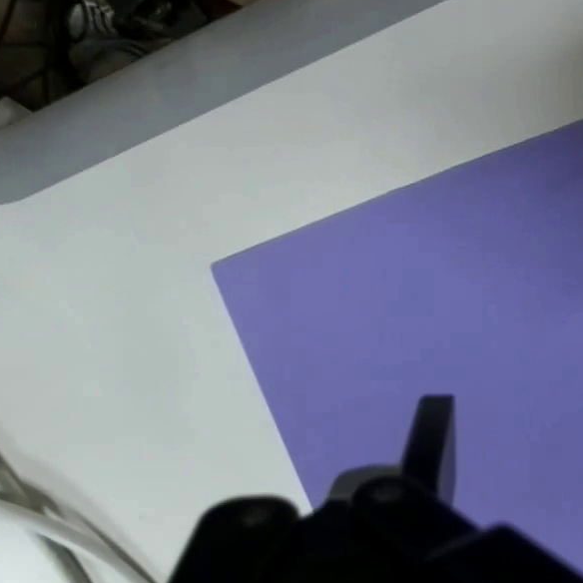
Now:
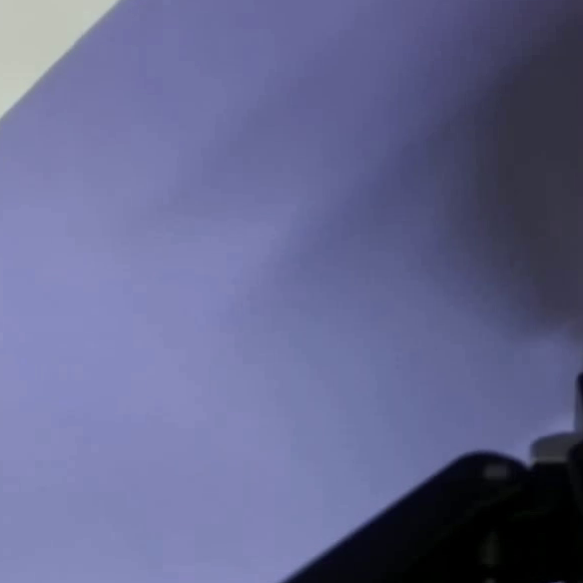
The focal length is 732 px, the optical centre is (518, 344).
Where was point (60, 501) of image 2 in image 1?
[375, 388]
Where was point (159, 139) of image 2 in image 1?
[538, 207]
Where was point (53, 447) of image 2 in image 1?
[387, 355]
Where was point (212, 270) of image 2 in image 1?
[534, 286]
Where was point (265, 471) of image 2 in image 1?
[509, 411]
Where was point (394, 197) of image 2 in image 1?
out of view
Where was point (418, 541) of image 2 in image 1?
on the gripper
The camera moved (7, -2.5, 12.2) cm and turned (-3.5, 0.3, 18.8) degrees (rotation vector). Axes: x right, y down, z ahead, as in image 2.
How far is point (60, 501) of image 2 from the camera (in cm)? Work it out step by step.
Match in image 1: (375, 388)
Lens distortion: small
Without the rotation = (375, 388) rotated by (3.5, -0.3, -18.8) degrees = (386, 388)
Disparity in x = 386 - 60 = 326 px
Pixels from centre = 386 - 518 = -132 px
Depth = (focal length * move right - pixels from centre * move ahead) / disparity = (732 * 7 - (-132) * 12.2) / 326 = (5124 - (-1610.4)) / 326 = 6734.4 / 326 = 20.7 cm
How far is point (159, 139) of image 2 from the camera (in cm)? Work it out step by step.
Match in image 1: (538, 207)
Lens distortion: small
Without the rotation = (538, 207) rotated by (3.5, -0.3, -18.8) degrees = (481, 162)
Disparity in x = 481 - 159 = 322 px
Pixels from centre = 481 - 518 = -37 px
Depth = (focal length * move right - pixels from centre * move ahead) / disparity = (732 * 7 - (-37) * 12.2) / 322 = (5124 - (-451.4)) / 322 = 5575.4 / 322 = 17.3 cm
